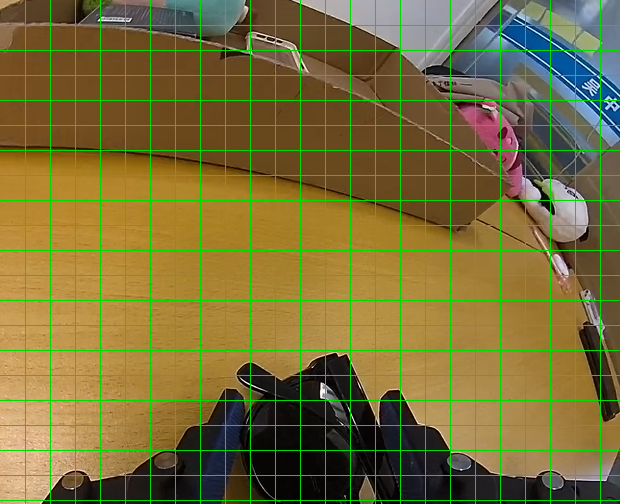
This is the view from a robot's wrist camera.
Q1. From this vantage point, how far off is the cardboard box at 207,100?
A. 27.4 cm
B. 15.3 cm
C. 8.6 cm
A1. B.

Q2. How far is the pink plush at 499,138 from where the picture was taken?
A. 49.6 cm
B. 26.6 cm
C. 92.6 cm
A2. A.

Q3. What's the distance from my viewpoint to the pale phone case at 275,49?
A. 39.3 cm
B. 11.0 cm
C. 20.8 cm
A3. A.

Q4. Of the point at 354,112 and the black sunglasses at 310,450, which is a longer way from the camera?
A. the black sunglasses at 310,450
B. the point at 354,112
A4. B.

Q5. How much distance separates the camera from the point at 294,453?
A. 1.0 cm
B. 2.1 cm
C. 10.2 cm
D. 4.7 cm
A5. C.

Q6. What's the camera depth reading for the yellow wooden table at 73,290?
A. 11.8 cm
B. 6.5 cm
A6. A.

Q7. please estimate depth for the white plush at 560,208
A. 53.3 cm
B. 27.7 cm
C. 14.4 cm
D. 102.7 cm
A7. A.

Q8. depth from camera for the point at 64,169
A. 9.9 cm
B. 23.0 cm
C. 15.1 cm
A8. C.

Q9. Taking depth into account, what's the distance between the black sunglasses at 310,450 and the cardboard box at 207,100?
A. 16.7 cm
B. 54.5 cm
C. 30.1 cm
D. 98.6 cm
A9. A.

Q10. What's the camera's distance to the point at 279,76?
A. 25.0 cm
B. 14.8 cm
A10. B.

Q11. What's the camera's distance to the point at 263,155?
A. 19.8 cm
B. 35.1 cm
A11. A.

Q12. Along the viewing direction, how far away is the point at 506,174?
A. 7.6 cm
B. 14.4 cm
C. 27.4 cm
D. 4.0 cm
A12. C.

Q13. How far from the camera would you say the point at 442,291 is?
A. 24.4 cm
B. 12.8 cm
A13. A.

